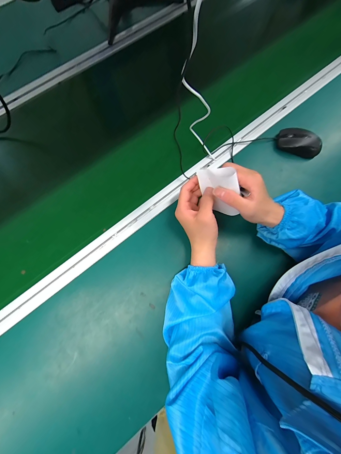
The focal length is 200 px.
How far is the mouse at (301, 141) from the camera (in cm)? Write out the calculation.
Edges: (275, 135), (321, 150)
True span: about 11.6 cm
Span in pixels = sqrt((321 - 275)^2 + (150 - 135)^2) = 48 px
Distance from the camera = focal length * true span / span in pixels = 200 * 11.6 / 48 = 48.3 cm
